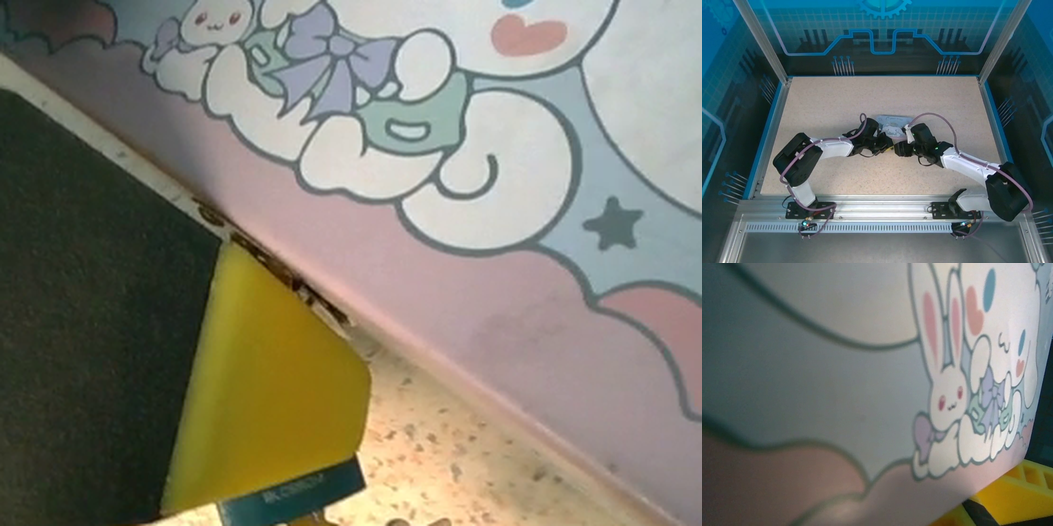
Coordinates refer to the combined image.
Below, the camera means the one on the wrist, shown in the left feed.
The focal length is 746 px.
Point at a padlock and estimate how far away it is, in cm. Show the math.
Position in the image: (295, 498)
Edge pixels: (221, 524), (363, 475)
Apparent size = √((363 − 221)² + (524 − 475)²) = 150 px
True size ≈ 2.4 cm
Distance = focal length × true size ÷ apparent size = 746 × 2.4 ÷ 150 = 11.9 cm
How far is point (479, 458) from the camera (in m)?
0.175
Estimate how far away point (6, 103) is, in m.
0.088
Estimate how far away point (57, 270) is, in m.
0.089
